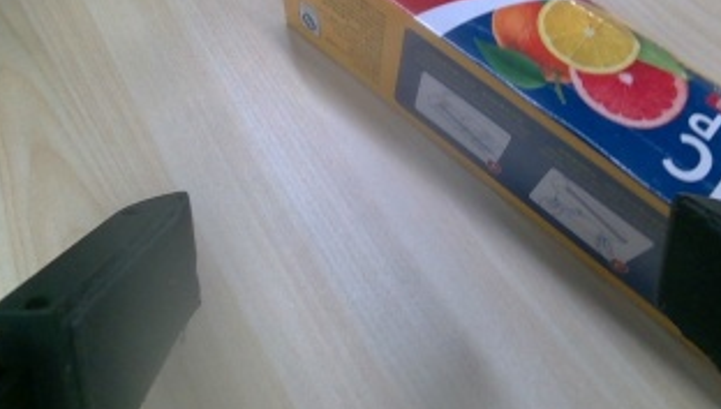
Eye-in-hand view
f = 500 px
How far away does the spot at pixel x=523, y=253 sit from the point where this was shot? Roughly 178 millimetres.
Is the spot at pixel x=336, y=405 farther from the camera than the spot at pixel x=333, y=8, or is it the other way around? The spot at pixel x=333, y=8, it's more distant.
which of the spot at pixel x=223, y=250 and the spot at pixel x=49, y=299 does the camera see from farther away The farther one is the spot at pixel x=223, y=250.
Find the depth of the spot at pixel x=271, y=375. 159 millimetres or so.
